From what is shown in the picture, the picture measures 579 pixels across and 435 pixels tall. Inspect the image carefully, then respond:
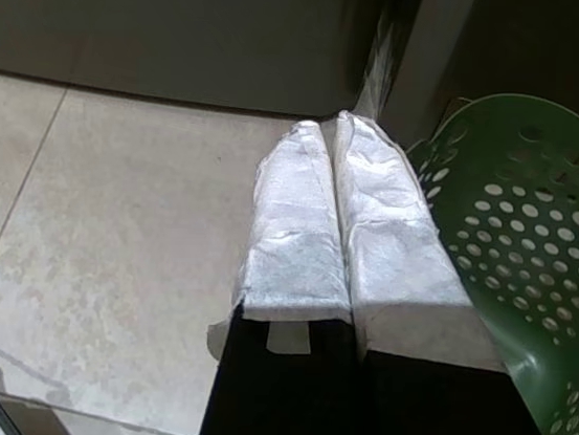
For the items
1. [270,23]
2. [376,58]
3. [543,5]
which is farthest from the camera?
[376,58]

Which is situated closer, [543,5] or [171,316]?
[543,5]

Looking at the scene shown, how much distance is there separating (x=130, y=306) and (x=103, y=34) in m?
0.314

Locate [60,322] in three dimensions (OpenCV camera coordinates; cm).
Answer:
(-25.6, 11.5, 75.2)

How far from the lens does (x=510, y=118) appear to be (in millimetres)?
552

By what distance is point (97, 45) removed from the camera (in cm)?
78.3

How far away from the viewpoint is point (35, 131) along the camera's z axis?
0.852 metres

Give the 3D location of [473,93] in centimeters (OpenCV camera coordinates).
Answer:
(19.9, -13.5, 73.0)

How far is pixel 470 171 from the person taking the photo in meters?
0.621

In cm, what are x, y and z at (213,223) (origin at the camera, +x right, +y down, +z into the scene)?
(-9.4, 0.6, 81.8)

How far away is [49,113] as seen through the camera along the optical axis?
2.840 feet

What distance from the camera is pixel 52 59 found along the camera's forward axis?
82.3cm

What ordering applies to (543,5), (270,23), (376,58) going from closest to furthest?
1. (543,5)
2. (270,23)
3. (376,58)

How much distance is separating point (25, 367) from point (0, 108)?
345mm

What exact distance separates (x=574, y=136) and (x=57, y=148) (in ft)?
1.988

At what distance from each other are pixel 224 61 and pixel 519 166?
361mm

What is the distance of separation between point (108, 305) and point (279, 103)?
319mm

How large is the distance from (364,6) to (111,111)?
1.215 ft

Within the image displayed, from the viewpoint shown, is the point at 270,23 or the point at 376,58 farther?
the point at 376,58

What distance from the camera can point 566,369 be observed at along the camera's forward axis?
2.459 feet

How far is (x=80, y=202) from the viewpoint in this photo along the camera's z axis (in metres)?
0.815

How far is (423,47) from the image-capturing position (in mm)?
707

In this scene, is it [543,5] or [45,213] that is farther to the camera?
[45,213]
